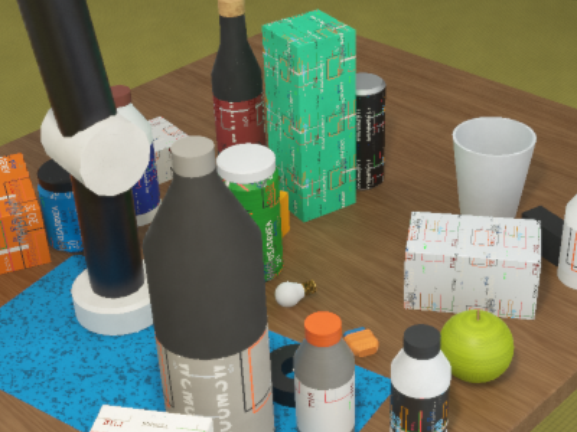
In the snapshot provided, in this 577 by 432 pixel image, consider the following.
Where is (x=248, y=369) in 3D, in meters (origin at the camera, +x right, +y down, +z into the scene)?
(-0.030, 0.116, 0.774)

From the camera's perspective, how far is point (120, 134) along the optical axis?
3.008 feet

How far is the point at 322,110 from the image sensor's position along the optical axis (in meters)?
1.12

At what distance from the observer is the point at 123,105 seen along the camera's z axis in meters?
1.12

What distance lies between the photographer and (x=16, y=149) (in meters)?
1.36

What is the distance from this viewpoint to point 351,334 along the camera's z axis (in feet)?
3.25

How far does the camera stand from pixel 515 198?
114.4 centimetres

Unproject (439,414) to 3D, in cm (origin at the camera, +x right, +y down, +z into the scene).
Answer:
(12.5, 16.5, 85.3)

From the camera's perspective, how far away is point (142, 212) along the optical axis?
3.874 feet

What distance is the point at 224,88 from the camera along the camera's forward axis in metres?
1.19

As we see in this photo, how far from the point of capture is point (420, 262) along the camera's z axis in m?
1.01

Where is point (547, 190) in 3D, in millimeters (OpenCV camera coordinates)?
(305, -30, 1218)
